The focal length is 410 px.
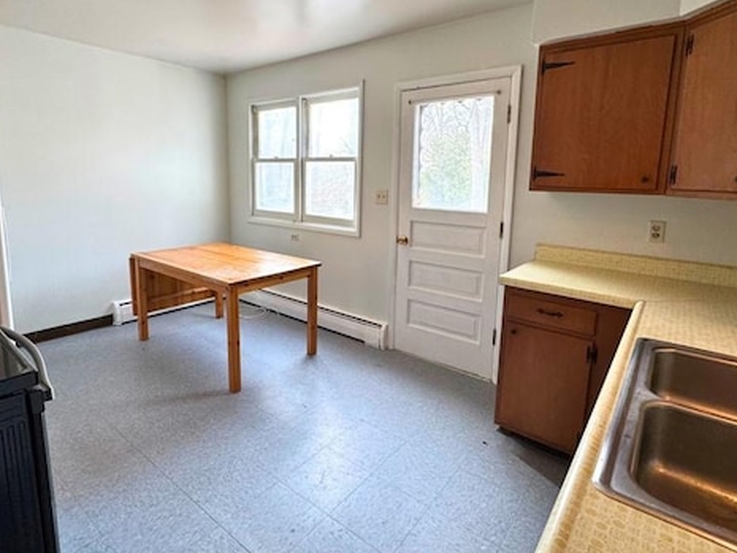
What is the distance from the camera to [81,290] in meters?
3.58

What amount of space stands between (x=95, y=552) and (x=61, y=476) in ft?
1.81

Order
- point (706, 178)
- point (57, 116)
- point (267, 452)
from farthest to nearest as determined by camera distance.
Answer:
point (57, 116), point (267, 452), point (706, 178)

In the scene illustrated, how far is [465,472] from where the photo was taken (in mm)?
2093

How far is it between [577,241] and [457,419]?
1.27 meters

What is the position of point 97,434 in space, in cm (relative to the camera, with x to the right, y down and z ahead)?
(-146, 84, 231)

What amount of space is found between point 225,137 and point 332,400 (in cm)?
316

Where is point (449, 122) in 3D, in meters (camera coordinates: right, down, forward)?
(0.57, -1.10, 2.81)

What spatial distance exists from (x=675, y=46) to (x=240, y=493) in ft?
9.15

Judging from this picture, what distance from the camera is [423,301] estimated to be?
10.5 feet

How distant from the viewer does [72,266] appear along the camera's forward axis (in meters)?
3.49

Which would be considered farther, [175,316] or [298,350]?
[175,316]

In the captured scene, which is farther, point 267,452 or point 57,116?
point 57,116

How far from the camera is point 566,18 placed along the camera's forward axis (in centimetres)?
197

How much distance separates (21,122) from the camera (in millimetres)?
3001

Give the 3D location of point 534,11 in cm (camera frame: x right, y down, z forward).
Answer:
(88, -141, 205)

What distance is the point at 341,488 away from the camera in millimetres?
1988

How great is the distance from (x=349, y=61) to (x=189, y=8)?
125 cm

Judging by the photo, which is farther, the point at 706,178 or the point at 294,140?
the point at 294,140

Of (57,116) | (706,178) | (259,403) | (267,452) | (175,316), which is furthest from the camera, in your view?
(175,316)

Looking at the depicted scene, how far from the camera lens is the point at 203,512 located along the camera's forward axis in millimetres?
1841

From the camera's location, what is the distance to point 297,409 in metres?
2.58

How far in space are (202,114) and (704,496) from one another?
4559mm
